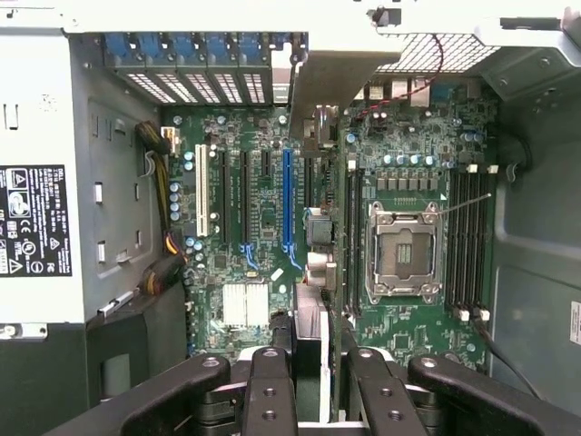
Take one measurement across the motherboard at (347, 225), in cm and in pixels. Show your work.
Real size: about 31.8 cm
Opposite edges: (172, 225), (491, 225)
Apparent size = 491 - 172 = 319 px
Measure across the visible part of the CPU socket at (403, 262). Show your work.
Real size: about 8.4 cm
Opposite edges: (403, 295), (404, 211)
Apparent size = sqrt((404 - 403)^2 + (295 - 211)^2) = 84 px
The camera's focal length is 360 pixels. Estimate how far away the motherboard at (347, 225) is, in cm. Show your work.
Depth = focal length * real size / apparent size = 360 * 31.8 / 319 = 35.9 cm
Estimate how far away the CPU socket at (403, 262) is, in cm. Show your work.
Depth = focal length * real size / apparent size = 360 * 8.4 / 84 = 36.0 cm
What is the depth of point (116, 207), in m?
0.26
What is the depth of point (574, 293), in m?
0.26
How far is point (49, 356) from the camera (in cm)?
21.0
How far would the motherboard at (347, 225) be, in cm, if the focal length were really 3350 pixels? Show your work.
Depth = focal length * real size / apparent size = 3350 * 31.8 / 319 = 333.9 cm
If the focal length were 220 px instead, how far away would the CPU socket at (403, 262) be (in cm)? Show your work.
Depth = focal length * real size / apparent size = 220 * 8.4 / 84 = 22.0 cm
